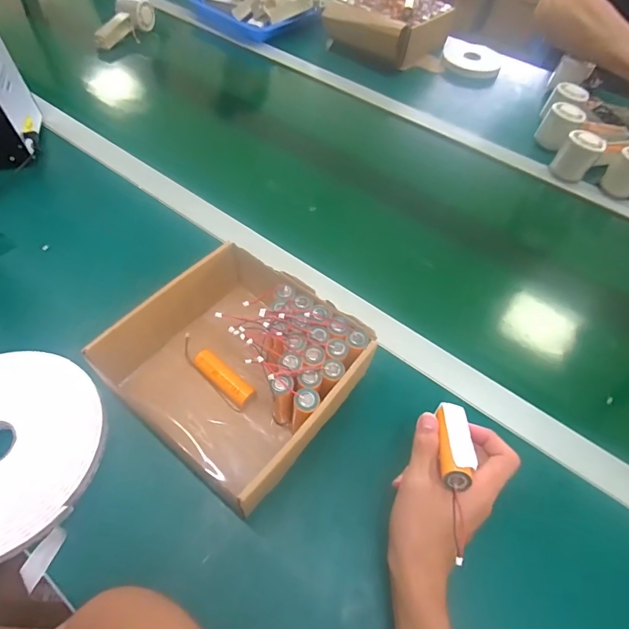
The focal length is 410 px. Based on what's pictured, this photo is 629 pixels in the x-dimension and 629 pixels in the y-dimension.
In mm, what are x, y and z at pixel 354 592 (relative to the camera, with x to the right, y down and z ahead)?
(32, 225, 330)

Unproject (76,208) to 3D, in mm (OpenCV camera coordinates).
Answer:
(-332, -147, 569)

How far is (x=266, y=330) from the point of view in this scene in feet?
1.231

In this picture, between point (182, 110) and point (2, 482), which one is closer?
point (2, 482)

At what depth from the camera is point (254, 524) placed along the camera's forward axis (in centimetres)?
35.1

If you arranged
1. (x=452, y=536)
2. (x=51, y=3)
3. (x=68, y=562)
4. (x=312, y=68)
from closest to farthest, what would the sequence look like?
(x=452, y=536), (x=68, y=562), (x=312, y=68), (x=51, y=3)

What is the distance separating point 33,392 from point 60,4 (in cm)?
159.2

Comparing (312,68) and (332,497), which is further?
(312,68)

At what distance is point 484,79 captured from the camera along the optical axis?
2.794 ft

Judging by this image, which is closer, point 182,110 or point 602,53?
point 602,53

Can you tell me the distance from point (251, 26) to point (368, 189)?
0.459 metres

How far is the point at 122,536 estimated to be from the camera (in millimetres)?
342

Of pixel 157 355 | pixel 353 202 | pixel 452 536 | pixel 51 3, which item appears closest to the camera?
pixel 452 536

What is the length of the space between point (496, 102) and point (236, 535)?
0.864 meters

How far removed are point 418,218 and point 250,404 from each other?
2.558 feet

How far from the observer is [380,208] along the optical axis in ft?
3.632

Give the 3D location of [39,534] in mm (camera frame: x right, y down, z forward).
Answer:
(-219, 175, 325)

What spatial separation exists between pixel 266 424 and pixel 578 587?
0.306 metres

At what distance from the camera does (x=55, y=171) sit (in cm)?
59.7

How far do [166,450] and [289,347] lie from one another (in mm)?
151

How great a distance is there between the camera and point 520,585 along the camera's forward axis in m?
0.375

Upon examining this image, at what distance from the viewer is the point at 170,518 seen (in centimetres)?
35.2

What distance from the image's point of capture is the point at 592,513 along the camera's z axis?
37.4 centimetres
